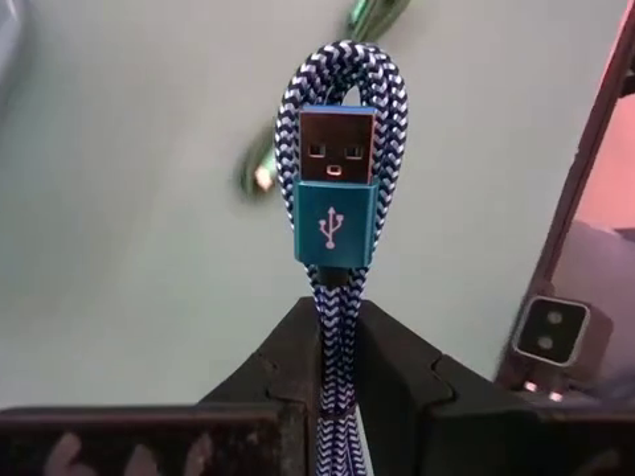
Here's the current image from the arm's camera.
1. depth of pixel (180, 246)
23.7 cm
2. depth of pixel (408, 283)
29.3 cm
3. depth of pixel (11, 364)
20.7 cm
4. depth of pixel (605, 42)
36.3 cm
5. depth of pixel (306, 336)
8.1 cm
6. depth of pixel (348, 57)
8.7 cm
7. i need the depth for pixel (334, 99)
9.0 cm
